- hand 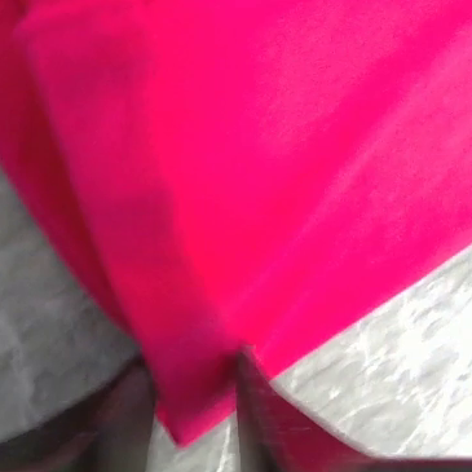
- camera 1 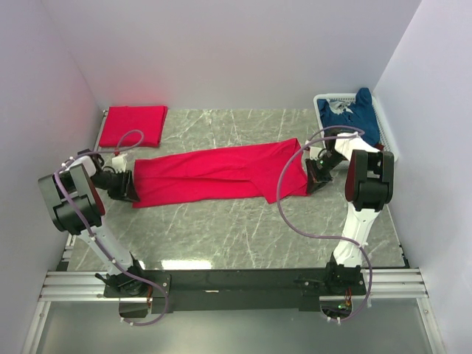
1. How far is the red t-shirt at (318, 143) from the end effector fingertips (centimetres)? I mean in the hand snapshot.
7.1 cm
